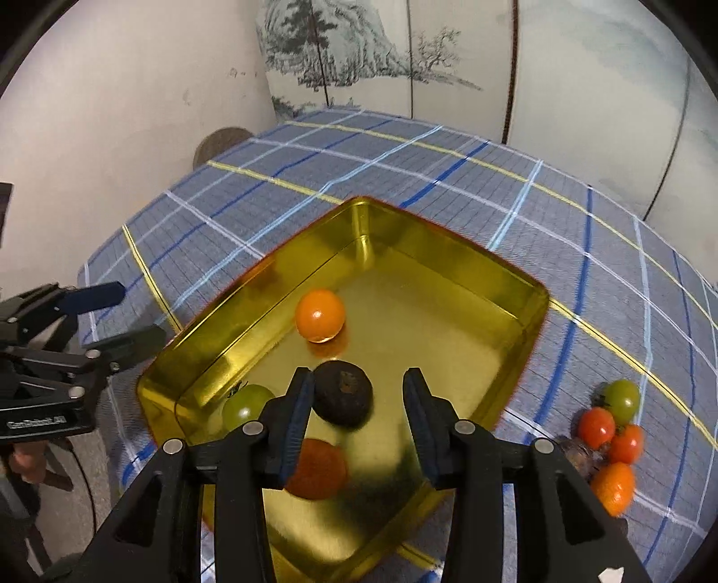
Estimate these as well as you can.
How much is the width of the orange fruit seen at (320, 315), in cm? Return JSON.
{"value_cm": 3.4}
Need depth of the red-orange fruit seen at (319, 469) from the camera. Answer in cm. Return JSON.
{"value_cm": 12.3}
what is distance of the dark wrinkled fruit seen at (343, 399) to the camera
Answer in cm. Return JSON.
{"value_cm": 14.7}
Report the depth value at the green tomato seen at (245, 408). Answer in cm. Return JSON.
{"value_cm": 14.1}
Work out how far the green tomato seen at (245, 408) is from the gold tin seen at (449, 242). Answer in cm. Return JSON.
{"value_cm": 17.7}
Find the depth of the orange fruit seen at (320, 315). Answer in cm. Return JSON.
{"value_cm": 17.8}
